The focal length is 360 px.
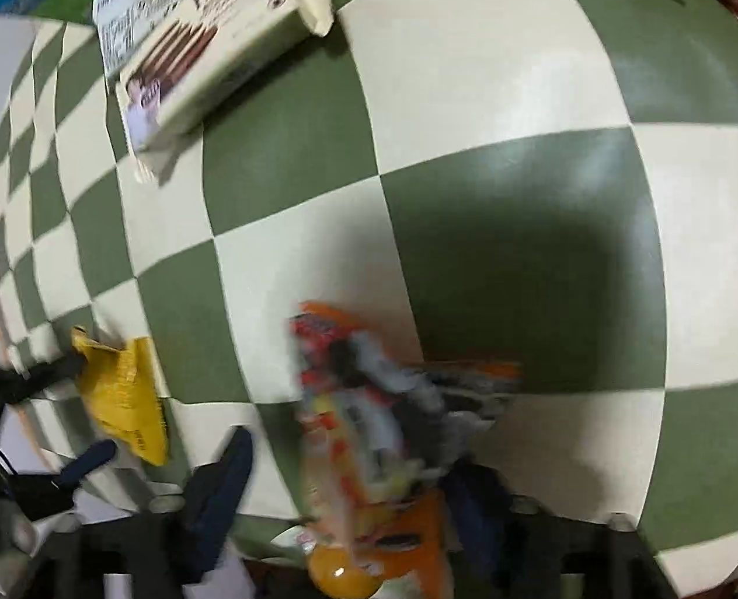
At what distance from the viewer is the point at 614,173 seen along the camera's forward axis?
0.088m

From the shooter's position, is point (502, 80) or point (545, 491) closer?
point (502, 80)

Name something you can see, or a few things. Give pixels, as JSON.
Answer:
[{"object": "orange snack bag", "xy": [375, 441]}]

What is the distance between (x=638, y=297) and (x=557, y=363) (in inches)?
1.44

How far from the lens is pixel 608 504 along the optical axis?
0.366 feet

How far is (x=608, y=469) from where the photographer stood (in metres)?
0.110

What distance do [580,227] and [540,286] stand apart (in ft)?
0.076

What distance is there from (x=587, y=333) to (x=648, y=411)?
0.043 meters

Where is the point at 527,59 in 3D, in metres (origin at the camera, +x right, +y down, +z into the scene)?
(0.049, -0.074, 0.084)

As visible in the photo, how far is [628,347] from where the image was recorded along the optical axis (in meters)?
0.098

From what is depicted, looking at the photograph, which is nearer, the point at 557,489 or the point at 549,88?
the point at 549,88

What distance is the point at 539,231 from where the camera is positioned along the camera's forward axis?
10.2 centimetres

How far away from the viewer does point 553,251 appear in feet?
0.333

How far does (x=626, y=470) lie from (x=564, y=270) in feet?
0.286

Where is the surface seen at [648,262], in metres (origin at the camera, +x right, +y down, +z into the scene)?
(0.089, -0.014, 0.089)

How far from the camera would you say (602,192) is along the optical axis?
0.091 m

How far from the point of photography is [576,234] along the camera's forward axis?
0.098 m
